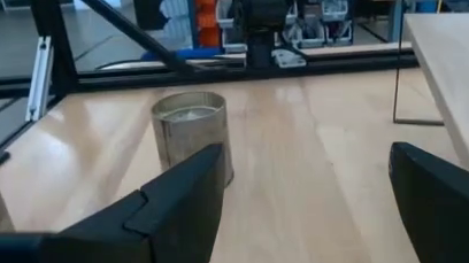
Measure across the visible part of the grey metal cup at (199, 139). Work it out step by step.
Actual span ≈ 7.1 cm
Edges: (156, 144), (228, 136)
Span in pixels = √((228 − 156)² + (144 − 136)²) = 72 px
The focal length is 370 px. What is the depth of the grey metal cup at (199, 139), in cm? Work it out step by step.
Depth = focal length × actual span ÷ span in pixels = 370 × 7.1 ÷ 72 = 36.5 cm
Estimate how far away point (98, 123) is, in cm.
56.2
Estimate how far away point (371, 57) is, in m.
0.723
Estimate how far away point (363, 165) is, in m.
0.415
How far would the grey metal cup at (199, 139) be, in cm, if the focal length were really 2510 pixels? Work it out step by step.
Depth = focal length × actual span ÷ span in pixels = 2510 × 7.1 ÷ 72 = 247.5 cm
